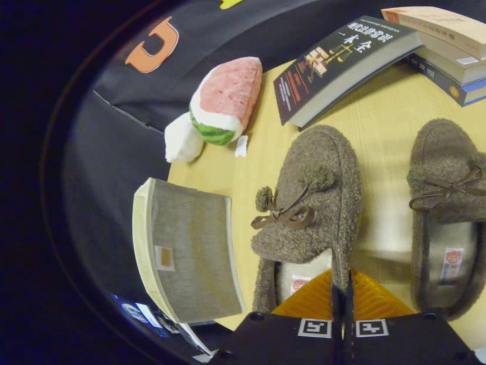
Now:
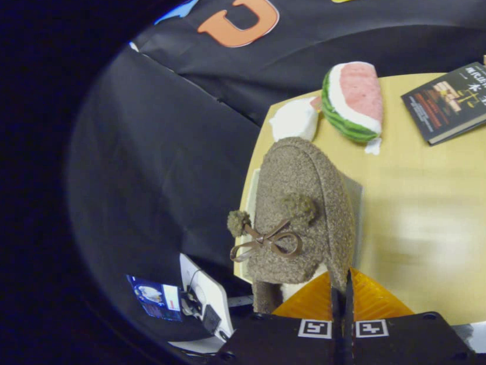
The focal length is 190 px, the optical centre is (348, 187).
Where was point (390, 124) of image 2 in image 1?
[262, 116]
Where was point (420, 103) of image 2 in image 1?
[286, 81]
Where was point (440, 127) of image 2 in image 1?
[299, 101]
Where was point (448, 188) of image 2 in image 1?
hidden
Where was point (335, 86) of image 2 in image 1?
[198, 90]
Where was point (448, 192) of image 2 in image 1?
hidden
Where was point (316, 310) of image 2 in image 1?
on the gripper
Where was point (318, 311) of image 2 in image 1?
on the gripper
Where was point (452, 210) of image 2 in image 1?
hidden
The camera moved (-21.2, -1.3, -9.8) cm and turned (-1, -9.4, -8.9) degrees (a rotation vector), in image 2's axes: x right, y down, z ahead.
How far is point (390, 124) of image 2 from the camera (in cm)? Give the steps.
Same point in image 1: (262, 116)
Lens distortion: too large to triangulate
Estimated depth ≈ 47.7 cm
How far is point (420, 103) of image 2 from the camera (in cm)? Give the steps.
Same point in image 1: (286, 81)
Lens distortion: too large to triangulate
Estimated depth ≈ 40.3 cm
